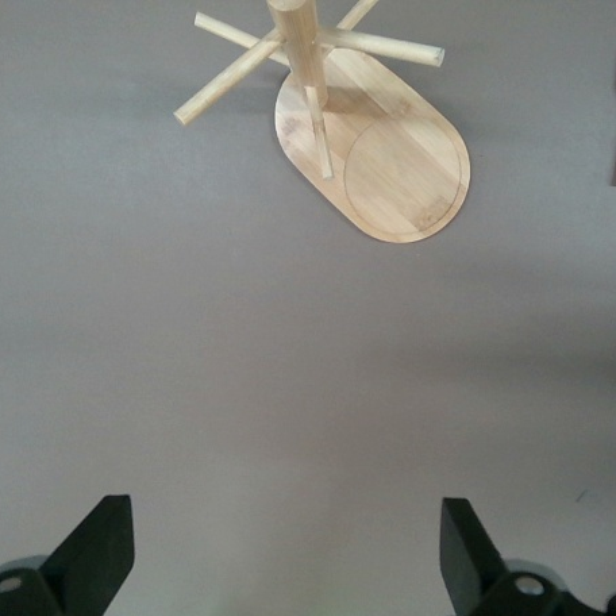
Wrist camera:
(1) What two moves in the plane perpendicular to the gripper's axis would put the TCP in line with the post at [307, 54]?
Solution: Right: 0.1 inches; up: 8.7 inches
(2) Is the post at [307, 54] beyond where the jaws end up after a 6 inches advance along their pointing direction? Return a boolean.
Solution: True
